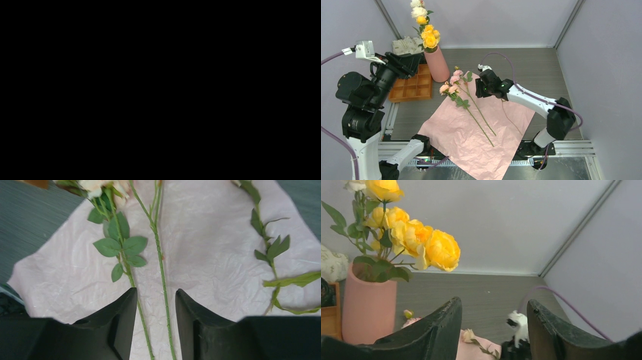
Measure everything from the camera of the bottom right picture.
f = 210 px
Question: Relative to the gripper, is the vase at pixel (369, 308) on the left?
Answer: Yep

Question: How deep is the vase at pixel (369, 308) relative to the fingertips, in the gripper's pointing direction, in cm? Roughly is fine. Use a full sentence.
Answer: Looking down the gripper's axis, the fingertips are behind the vase at pixel (369, 308) by 15 centimeters.

